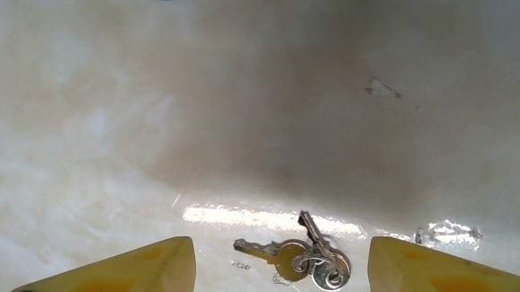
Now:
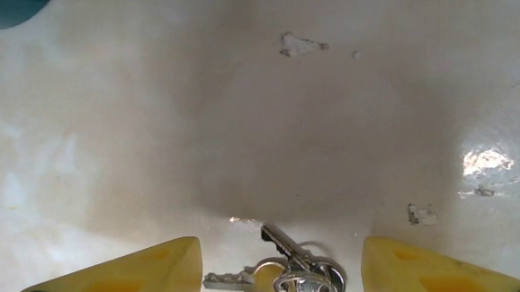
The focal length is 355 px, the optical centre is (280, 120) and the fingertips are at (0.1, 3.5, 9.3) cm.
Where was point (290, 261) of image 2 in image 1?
[313, 246]
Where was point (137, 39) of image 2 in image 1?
[258, 43]
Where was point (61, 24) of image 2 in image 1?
[203, 11]
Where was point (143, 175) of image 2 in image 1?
[218, 145]
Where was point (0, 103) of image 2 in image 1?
[121, 52]
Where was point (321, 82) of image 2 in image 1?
[387, 120]
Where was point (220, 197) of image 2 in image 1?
[275, 180]
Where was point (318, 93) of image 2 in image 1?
[381, 127]
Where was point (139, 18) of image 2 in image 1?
[267, 28]
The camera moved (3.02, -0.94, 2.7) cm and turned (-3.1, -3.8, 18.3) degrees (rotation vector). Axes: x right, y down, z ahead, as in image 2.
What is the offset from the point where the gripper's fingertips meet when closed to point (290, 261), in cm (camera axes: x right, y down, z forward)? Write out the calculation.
Match in image 1: (313, 246)
Lens distortion: small
Without the rotation = (313, 246) rotated by (3.1, 3.8, -18.3) degrees = (371, 206)
Shift in x = 371 - 290 = 81 px
Pixels from centre = 371 - 280 = 91 px
Depth = (focal length * move right - pixels from centre * move ahead) / shift = (355 * 3.02 - 91 * 2.7) / 81 = (1072.1 - 245.7) / 81 = 826.4 / 81 = 10.2 cm
Right of the camera = (x - centre x) * depth / focal length = (290 - 280) * 10.2 / 355 = 0.3 cm
Down from the camera = (y - centre y) * depth / focal length = (261 - 120) * 10.2 / 355 = 4.1 cm
From the fingertips = (right, down, depth) - fingertips = (0.3, 4.1, 10.2) - (0.1, 3.5, 9.3) = (0.2, 0.6, 0.9) cm
Would closing now pinch that exact spot? maybe
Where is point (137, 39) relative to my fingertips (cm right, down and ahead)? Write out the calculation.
Match in image 1: (258, 43)
Lens distortion: small
Without the rotation = (258, 43) rotated by (3.1, 3.8, -18.3) degrees = (255, 31)
Shift in x = 255 - 137 = 118 px
Pixels from centre = 255 - 280 = -25 px
Depth = (focal length * move right - pixels from centre * move ahead) / shift = (355 * 3.02 - (-25) * 2.7) / 118 = (1072.1 - (-67.5)) / 118 = 1139.6 / 118 = 9.7 cm
Right of the camera = (x - centre x) * depth / focal length = (137 - 280) * 9.7 / 355 = -3.9 cm
Down from the camera = (y - centre y) * depth / focal length = (39 - 120) * 9.7 / 355 = -2.2 cm
From the fingertips = (right, down, depth) - fingertips = (-3.9, -2.2, 9.7) - (0.1, 3.5, 9.3) = (-4.0, -5.7, 0.4) cm
Would closing now pinch that exact spot? no
